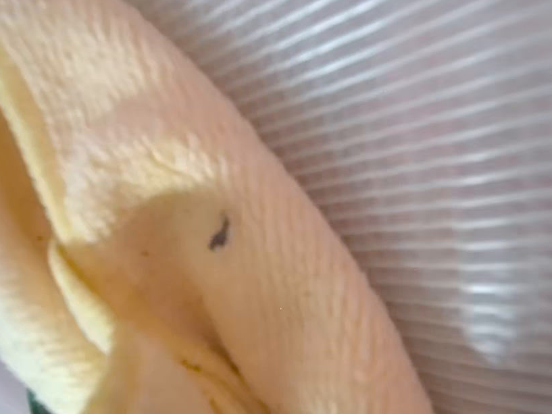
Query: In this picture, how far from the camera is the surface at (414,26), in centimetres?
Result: 5.9 centimetres
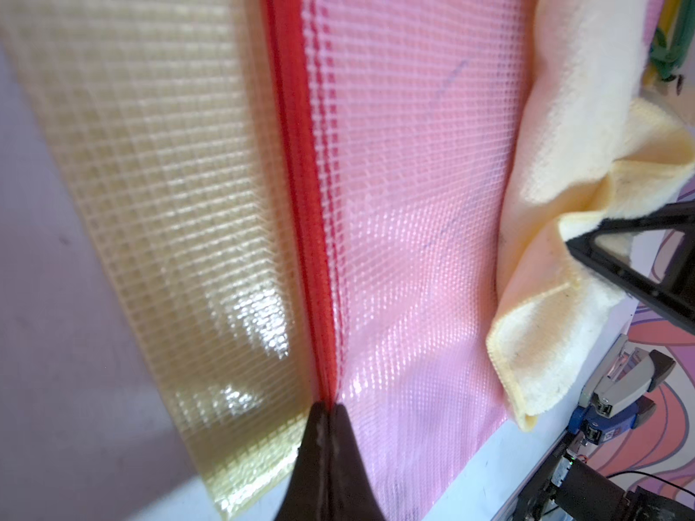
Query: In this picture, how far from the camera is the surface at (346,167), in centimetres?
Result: 7.1 centimetres
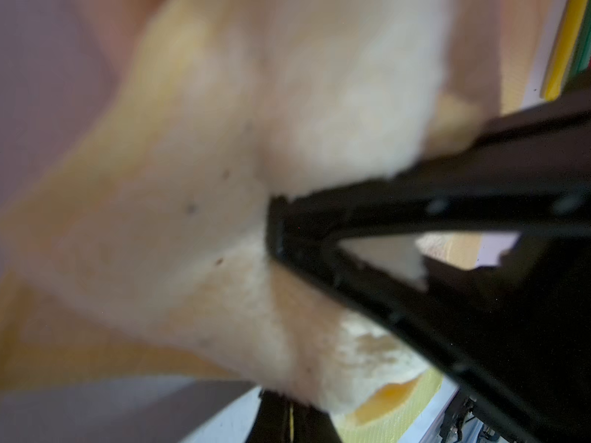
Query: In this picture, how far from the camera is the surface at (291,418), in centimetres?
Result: 6.5 centimetres
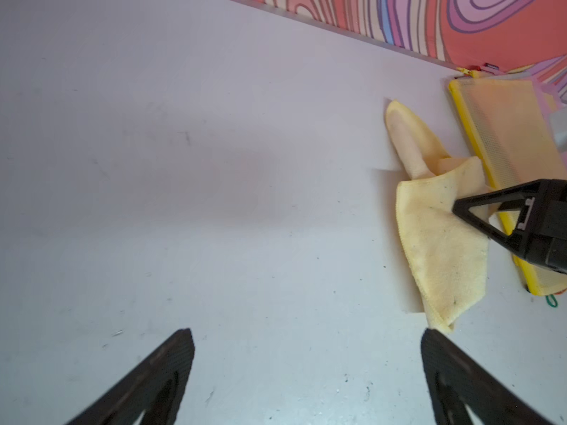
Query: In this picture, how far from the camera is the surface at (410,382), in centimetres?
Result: 25.0 centimetres
